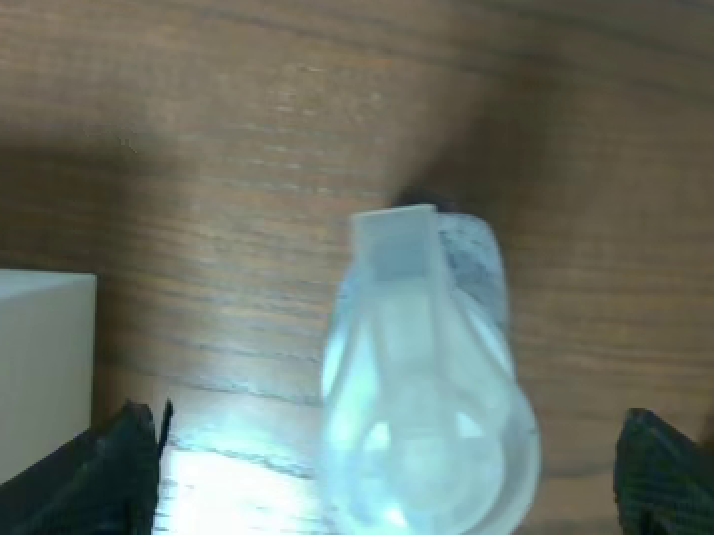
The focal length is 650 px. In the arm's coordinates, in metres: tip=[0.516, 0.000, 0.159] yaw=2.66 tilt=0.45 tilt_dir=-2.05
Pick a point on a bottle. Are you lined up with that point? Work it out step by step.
Bottle: at (433, 434)
Where the gripper would land: (383, 459)
Offset right in the image ~ 0.007 m
Offset up in the image ~ 0.005 m
Image right, in the arm's axes = (cos(yaw), sin(yaw)) = (cos(2.66), sin(2.66)) = (-0.886, 0.463)
Image up, in the arm's axes = (-sin(yaw), cos(yaw)) = (-0.463, -0.886)
Move = offset right * image right + offset up * image up = 0.007 * (-0.886, 0.463) + 0.005 * (-0.463, -0.886) = (-0.009, -0.001) m
Target = tip + move = (0.516, 0.000) + (-0.009, -0.001) = (0.507, -0.001) m
Length of the move = sqrt((-0.009)**2 + (-0.001)**2) = 0.009 m
Lined up (within 0.02 m)? 0.009 < 0.02, so yes
